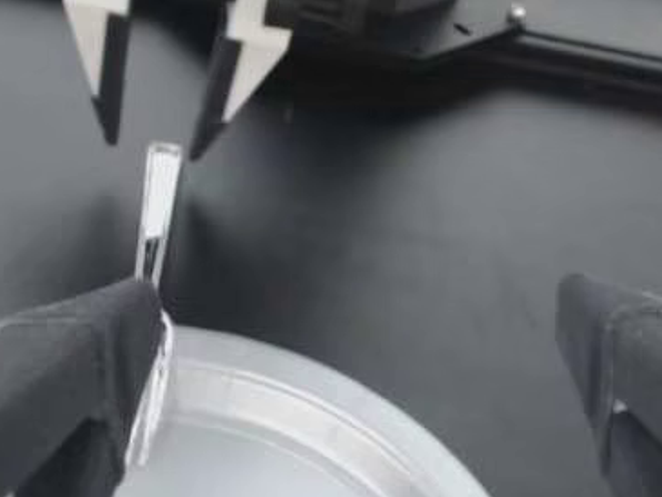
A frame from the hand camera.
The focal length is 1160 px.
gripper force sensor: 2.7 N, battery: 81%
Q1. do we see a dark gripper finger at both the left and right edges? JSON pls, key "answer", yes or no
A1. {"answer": "yes"}

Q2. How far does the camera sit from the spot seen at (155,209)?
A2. approx. 49.1cm

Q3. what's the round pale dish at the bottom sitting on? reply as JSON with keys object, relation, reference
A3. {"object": "round pale dish", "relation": "on", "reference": "dark grey surface"}

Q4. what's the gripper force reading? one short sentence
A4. The gripper force sensor reads 2.7 N.

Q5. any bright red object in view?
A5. No, nothing red.

